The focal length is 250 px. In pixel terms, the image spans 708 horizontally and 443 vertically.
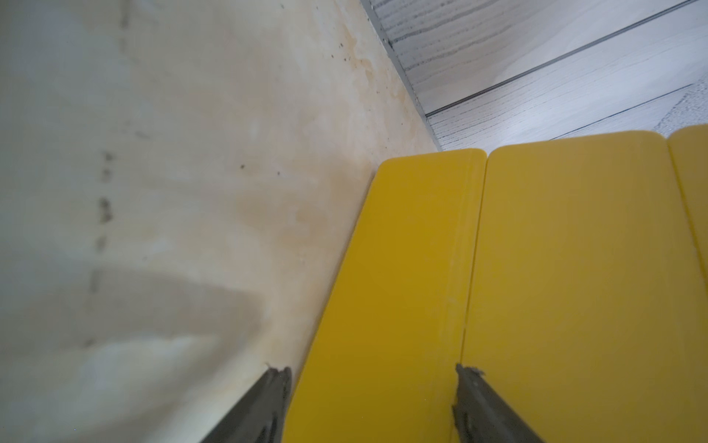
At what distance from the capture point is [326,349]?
5.00 inches

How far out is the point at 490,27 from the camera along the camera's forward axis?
207mm

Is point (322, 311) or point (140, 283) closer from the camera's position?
point (140, 283)

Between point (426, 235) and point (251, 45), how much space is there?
0.115 m

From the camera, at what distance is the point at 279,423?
3.37 inches

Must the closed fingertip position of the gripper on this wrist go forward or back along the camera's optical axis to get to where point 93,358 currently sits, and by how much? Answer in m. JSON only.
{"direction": "back", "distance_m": 0.032}

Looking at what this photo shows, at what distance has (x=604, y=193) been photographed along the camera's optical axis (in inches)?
4.59

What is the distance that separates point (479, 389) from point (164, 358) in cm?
9.7

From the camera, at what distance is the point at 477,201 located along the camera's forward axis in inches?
5.52

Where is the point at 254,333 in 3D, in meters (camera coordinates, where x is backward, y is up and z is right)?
(-0.105, -0.041, -0.044)

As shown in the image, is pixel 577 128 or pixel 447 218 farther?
pixel 577 128

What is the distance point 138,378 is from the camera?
0.071 metres

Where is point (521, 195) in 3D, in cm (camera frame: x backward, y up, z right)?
(-13.3, 1.7, 8.7)

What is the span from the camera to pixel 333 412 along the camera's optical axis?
0.360 feet

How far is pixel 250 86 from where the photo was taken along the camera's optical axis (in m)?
0.098

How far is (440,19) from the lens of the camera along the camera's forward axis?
201mm

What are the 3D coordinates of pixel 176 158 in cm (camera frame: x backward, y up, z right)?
(-7.7, 2.0, -5.7)

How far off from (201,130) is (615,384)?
162 mm

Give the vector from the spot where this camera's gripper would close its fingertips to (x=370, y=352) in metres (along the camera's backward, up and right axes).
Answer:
(-0.022, -0.004, 0.005)

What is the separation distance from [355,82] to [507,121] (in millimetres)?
262

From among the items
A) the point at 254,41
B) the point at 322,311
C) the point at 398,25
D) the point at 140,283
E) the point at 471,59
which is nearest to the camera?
the point at 140,283

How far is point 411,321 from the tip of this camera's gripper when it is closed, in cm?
3.5

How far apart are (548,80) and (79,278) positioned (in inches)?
14.43

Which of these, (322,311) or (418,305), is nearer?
(418,305)

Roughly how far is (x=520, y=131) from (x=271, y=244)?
37.9 cm

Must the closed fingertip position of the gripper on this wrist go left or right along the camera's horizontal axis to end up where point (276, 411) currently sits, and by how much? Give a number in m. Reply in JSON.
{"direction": "left", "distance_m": 0.028}

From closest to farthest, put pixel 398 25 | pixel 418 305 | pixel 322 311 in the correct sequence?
pixel 418 305 < pixel 322 311 < pixel 398 25
